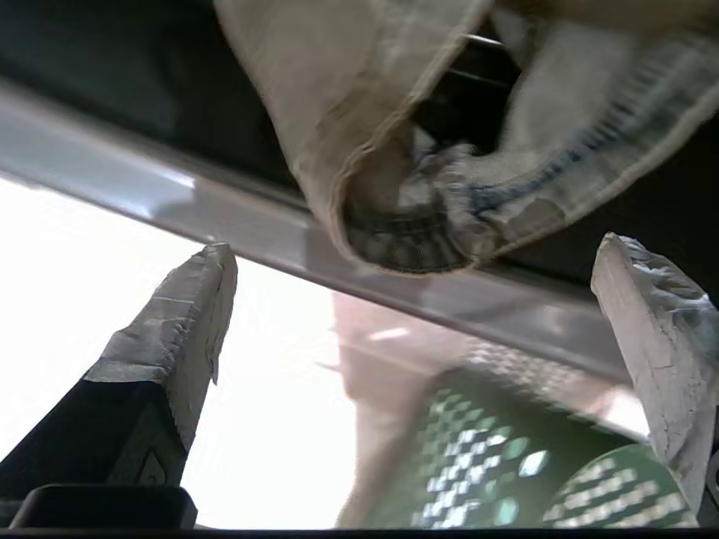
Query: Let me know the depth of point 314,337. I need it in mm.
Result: about 586 millimeters
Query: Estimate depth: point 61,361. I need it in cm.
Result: about 53.5 centimeters
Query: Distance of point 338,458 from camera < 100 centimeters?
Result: yes
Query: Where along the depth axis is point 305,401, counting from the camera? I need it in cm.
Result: about 59.0 centimeters
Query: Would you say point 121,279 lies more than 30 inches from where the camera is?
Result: no
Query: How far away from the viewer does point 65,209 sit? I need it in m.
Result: about 0.524 meters
